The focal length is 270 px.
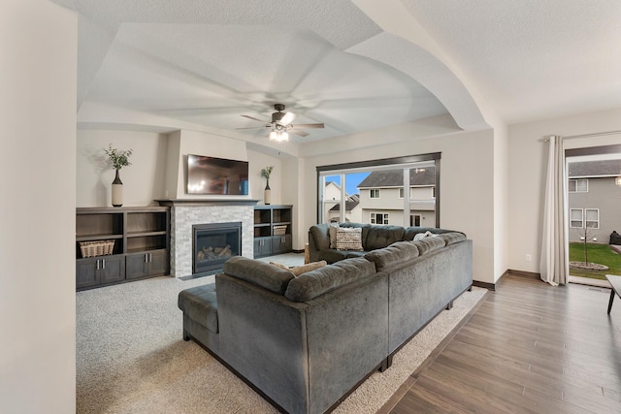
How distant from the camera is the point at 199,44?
8.22 ft

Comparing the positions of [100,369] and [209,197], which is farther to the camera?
[209,197]

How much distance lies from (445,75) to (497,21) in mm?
593

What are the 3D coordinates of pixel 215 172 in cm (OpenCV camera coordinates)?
(-187, -69, 539)

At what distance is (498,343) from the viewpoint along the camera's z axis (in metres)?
2.57

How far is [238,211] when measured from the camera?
226 inches

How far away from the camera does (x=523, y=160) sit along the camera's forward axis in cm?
477

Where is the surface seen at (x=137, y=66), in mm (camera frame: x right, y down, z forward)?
(-1854, -1506, 2912)

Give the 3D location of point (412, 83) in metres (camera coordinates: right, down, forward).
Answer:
(1.26, -1.51, 3.34)

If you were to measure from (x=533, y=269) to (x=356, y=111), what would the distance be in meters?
4.09

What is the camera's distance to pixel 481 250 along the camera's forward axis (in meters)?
4.30

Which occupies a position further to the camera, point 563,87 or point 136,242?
point 136,242

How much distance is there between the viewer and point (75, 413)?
5.13ft

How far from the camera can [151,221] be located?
516cm

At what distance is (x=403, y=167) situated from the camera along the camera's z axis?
5328 mm

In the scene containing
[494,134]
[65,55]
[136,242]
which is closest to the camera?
[65,55]

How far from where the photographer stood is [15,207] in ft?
4.46

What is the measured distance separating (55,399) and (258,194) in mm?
5633

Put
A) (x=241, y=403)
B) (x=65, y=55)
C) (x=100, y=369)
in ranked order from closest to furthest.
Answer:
(x=65, y=55) → (x=241, y=403) → (x=100, y=369)

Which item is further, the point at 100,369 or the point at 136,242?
the point at 136,242

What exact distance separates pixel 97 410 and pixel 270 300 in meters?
1.34

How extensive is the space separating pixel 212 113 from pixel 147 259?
2.75m

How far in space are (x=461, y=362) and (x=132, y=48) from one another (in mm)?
4083
